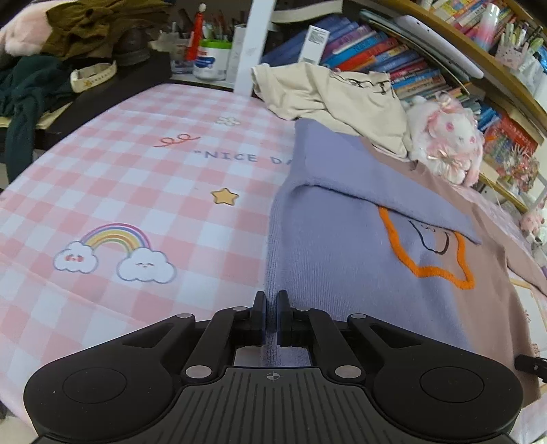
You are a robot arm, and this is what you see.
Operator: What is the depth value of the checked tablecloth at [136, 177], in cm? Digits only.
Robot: 23.1
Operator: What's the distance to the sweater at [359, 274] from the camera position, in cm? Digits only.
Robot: 19.4
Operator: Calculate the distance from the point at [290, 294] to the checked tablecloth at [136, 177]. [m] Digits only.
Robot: 0.194
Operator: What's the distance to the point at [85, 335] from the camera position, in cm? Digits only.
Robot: 12.2
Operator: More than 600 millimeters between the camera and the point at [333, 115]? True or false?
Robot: false
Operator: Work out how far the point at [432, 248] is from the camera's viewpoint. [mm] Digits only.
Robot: 256
